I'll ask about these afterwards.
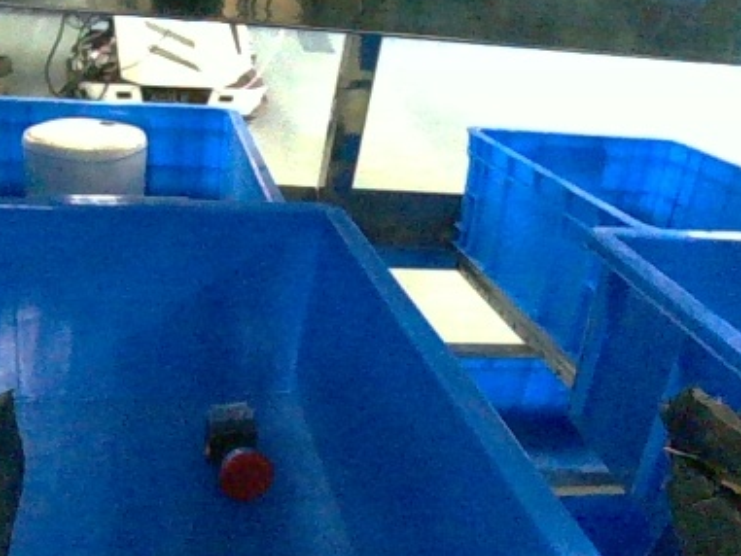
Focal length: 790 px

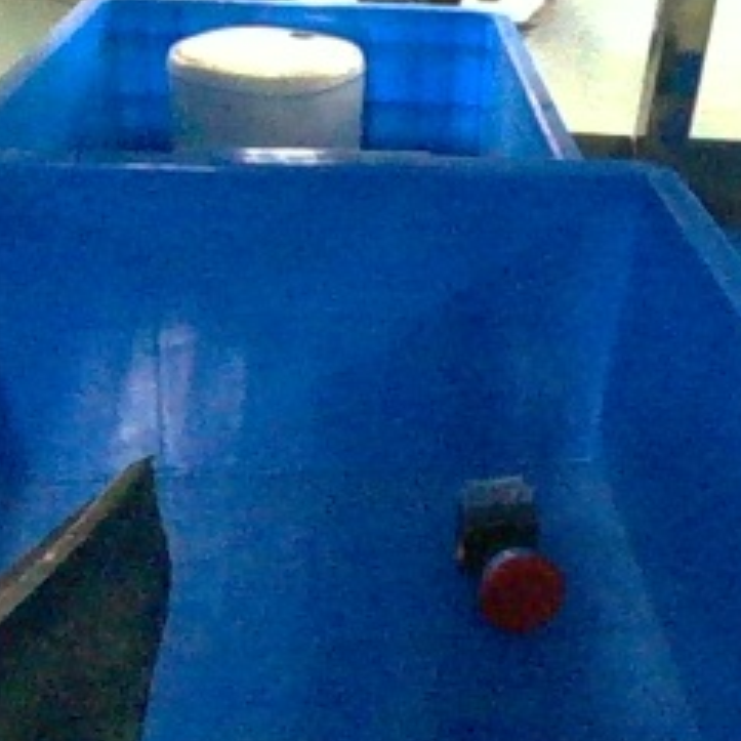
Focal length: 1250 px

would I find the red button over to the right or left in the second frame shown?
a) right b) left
a

